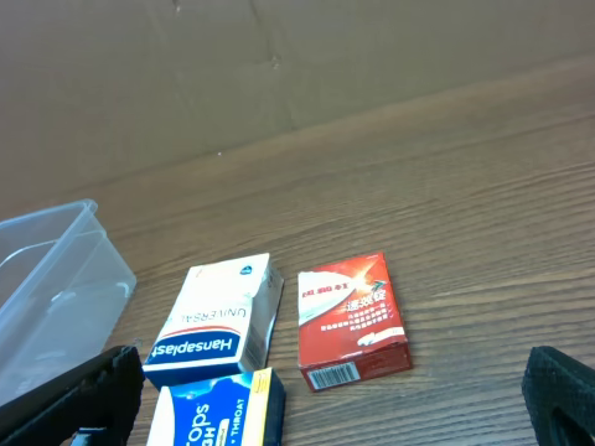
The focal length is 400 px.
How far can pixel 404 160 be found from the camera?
45.0cm

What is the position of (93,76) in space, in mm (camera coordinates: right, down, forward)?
(-296, -215, 607)

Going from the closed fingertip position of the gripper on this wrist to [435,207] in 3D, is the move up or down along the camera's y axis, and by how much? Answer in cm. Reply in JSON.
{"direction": "up", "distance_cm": 4.9}

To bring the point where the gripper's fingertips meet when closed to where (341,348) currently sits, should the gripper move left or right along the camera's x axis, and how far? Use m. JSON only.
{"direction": "right", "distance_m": 0.021}

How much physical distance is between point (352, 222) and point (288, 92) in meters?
0.283

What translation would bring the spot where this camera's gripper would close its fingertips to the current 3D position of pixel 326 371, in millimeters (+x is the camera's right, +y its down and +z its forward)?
(12, 58, 155)

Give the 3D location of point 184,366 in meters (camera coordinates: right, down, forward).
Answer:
(-0.069, 0.089, 0.255)

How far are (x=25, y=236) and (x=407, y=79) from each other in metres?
0.501

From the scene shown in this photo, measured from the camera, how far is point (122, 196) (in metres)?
0.634

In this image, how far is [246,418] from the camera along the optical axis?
0.747ft

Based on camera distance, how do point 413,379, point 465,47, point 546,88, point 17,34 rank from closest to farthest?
point 413,379 < point 546,88 < point 465,47 < point 17,34

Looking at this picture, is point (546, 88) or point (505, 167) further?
point (546, 88)

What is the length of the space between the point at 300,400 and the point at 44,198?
0.668m

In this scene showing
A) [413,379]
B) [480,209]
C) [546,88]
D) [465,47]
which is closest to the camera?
[413,379]

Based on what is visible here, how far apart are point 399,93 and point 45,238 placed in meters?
0.474

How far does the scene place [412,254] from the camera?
33.2 cm

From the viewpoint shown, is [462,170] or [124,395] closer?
[124,395]

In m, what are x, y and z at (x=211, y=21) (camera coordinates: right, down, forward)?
(-0.115, -0.272, 0.549)

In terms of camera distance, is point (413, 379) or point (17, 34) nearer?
point (413, 379)

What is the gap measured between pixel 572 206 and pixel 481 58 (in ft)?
1.014

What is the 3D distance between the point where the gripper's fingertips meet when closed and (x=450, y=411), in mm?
171

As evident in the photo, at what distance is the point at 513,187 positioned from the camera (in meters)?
0.352

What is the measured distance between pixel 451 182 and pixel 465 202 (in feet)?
0.116

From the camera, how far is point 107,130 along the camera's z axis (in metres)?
0.654

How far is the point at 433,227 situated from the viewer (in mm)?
349

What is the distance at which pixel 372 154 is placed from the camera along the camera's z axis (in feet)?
1.585

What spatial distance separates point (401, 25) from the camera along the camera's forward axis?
1.719 ft
